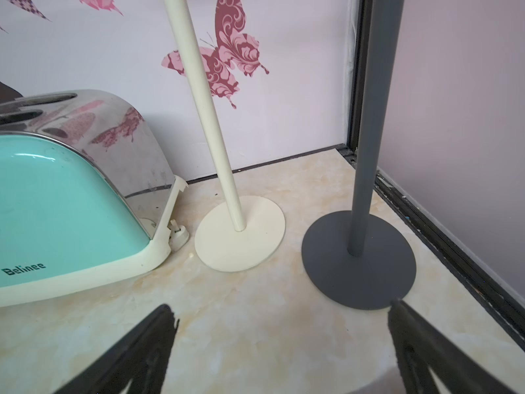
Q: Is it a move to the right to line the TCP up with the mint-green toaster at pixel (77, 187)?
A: no
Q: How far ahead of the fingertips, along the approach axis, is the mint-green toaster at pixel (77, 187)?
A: about 12.8 centimeters
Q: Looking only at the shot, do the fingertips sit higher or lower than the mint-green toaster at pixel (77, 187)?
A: lower
